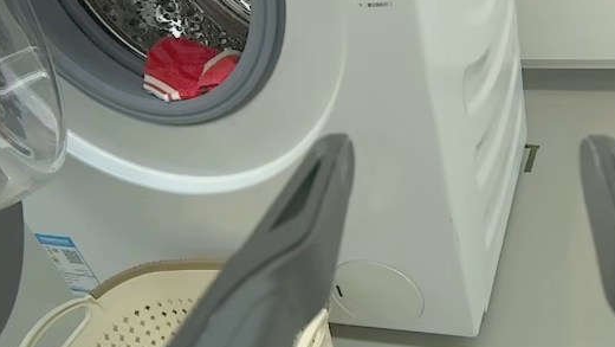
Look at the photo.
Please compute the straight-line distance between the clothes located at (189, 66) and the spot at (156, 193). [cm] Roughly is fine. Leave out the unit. 15
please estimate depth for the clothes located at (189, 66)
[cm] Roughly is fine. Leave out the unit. 67
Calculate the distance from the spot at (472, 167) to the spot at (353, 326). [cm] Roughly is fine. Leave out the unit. 28
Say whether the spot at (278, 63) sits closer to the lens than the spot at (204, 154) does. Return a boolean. True
